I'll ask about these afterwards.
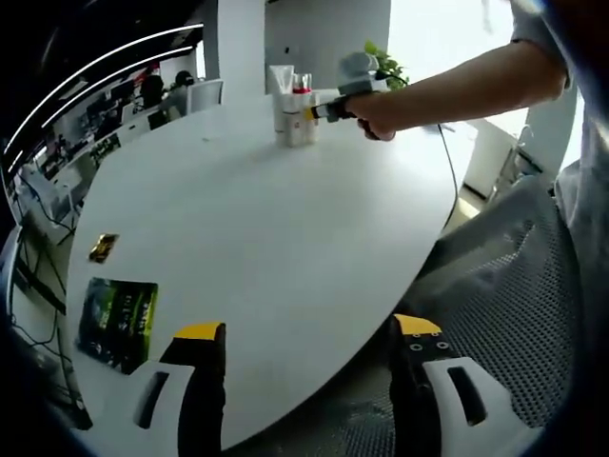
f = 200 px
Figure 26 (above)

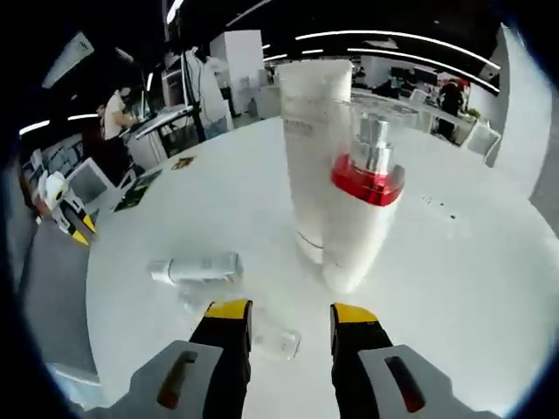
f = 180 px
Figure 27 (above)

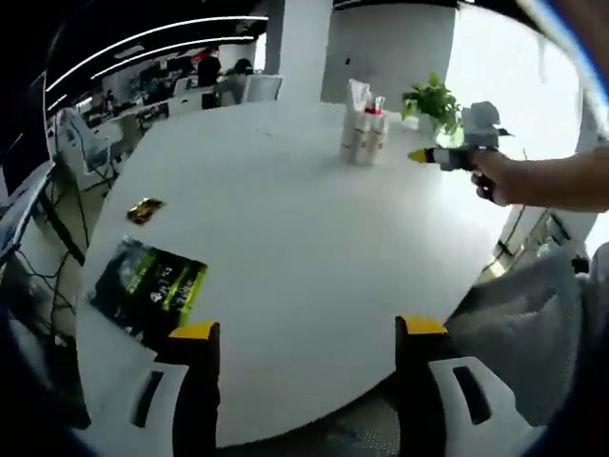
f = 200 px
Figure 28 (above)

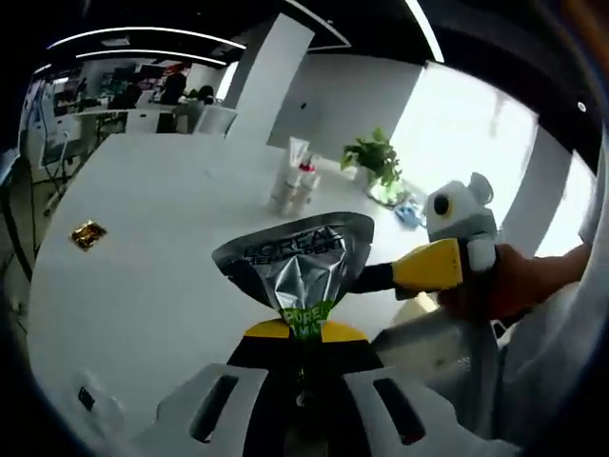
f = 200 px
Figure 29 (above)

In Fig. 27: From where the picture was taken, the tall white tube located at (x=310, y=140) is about 0.11 m away.
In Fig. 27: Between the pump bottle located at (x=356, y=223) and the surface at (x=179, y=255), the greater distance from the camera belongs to the surface at (x=179, y=255).
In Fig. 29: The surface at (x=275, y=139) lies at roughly 3.49 m from the camera.
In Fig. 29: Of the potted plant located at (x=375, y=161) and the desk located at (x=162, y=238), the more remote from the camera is the potted plant.
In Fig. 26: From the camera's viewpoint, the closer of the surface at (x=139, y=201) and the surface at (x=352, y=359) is the surface at (x=352, y=359).
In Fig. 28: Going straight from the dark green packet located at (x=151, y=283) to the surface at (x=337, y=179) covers 0.34 m.
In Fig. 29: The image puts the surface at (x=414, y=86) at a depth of 1.96 m.
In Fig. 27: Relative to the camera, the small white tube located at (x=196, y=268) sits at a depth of 0.17 m.
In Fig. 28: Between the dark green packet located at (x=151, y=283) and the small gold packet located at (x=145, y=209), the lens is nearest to the dark green packet.
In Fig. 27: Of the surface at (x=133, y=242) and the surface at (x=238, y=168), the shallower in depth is the surface at (x=133, y=242).
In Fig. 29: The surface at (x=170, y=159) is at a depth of 0.53 m.
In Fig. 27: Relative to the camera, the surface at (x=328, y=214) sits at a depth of 0.12 m.
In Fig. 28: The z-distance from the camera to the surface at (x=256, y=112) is 0.73 m.
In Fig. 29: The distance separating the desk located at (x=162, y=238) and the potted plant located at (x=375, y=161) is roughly 1.10 m.
